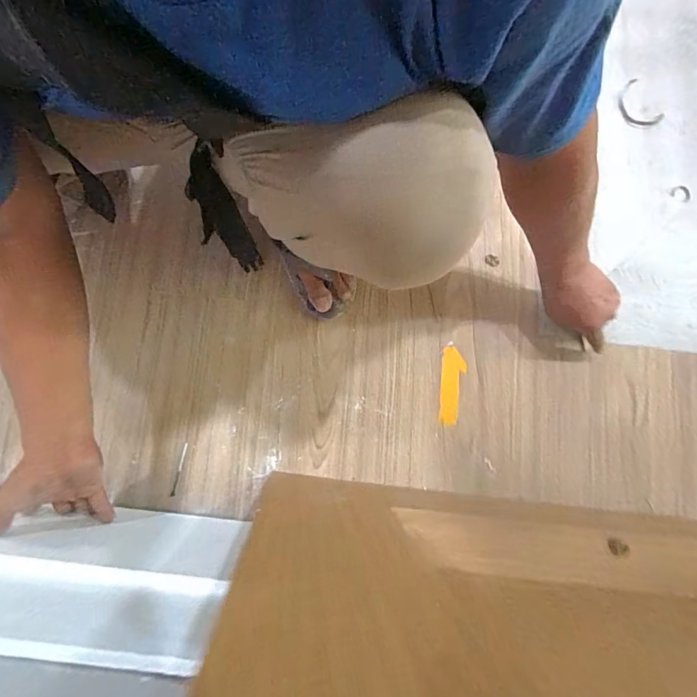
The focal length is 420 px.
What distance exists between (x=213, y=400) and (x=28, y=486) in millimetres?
245

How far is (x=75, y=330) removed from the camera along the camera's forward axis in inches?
15.64

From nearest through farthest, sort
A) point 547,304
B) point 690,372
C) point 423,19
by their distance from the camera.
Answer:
point 423,19 < point 547,304 < point 690,372

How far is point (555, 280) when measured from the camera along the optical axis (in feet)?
1.83

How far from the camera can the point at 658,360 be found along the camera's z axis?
2.210 feet

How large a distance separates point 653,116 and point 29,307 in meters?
0.96

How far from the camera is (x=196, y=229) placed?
0.62m

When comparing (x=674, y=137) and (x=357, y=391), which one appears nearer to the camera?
(x=357, y=391)

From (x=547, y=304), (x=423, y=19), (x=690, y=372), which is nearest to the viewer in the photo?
(x=423, y=19)

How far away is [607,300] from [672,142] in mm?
376

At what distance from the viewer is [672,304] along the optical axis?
0.68m

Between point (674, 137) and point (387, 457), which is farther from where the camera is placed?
point (674, 137)

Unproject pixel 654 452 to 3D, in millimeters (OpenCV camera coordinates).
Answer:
(439, 147, 664)

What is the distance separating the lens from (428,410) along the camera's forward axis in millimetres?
636

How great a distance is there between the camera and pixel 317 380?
2.035 ft

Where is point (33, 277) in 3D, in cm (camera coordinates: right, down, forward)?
(-29.3, -6.6, 35.5)

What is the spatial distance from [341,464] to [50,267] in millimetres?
437

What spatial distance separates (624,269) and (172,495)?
2.499 feet

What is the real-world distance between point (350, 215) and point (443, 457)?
47.0 cm

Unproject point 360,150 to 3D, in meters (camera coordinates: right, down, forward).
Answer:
(0.006, -0.118, 0.240)

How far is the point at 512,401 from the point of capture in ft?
2.14

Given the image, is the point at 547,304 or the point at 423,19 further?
the point at 547,304

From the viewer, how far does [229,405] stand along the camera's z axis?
0.60 meters
